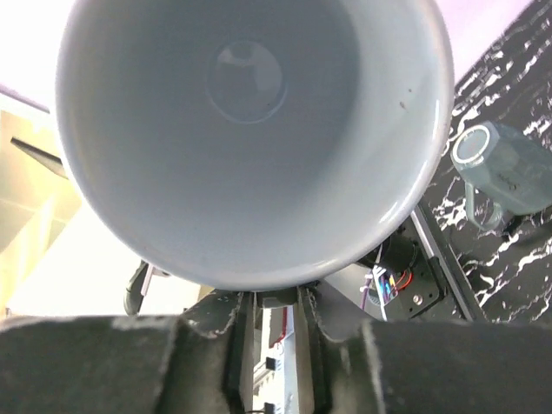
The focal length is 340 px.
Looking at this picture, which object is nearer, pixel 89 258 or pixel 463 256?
pixel 463 256

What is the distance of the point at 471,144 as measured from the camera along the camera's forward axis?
387 millimetres

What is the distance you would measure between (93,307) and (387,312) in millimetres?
1886

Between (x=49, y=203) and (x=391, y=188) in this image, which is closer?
(x=391, y=188)

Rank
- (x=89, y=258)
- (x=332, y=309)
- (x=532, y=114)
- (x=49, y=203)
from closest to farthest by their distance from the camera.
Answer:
(x=332, y=309)
(x=532, y=114)
(x=89, y=258)
(x=49, y=203)

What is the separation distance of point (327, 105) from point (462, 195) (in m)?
0.479

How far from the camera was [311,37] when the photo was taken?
0.376 ft

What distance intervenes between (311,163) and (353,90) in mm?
28

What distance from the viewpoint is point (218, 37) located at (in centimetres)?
11.6

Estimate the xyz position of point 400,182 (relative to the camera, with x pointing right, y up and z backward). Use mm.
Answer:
(35, 7, -96)

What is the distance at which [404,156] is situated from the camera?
3.78 inches

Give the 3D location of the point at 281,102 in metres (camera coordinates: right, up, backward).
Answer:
(0.002, 0.039, -0.128)

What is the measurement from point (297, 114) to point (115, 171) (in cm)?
6.5

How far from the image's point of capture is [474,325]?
0.108 ft

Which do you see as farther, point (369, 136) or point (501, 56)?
point (501, 56)

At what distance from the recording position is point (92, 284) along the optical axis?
6.565 feet

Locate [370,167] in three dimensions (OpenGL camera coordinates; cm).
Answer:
(2.9, 1.2, -10.4)

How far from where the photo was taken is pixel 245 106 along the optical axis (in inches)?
4.99

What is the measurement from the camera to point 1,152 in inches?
101.81

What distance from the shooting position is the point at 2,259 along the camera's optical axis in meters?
3.028

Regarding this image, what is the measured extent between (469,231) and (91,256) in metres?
2.174

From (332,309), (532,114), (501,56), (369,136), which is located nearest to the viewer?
(332,309)

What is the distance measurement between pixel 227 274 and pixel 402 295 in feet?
1.655
